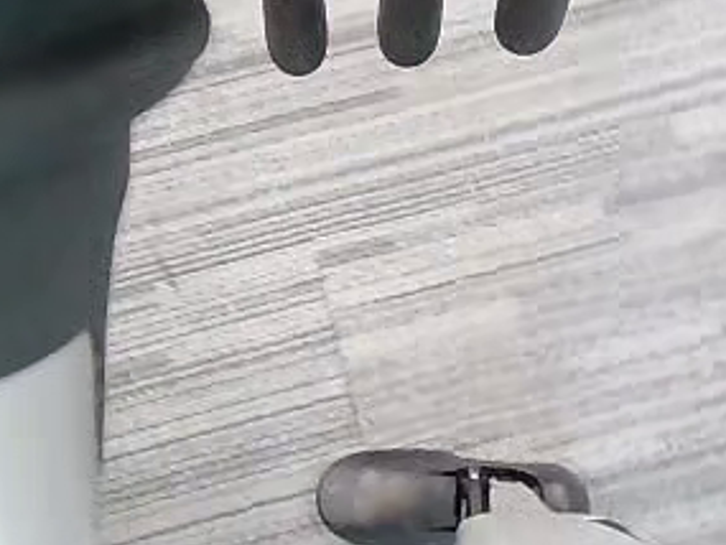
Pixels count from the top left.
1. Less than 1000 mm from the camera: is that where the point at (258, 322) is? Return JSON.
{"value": true}
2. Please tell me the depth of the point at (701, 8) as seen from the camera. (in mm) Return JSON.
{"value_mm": 667}
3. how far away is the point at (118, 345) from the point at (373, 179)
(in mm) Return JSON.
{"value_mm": 224}
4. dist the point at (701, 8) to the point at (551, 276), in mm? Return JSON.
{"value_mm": 252}
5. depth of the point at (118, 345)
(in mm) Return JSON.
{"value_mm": 555}
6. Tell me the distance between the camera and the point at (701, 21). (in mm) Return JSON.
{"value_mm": 664}
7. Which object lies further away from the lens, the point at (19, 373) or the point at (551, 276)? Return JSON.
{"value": "point at (551, 276)"}
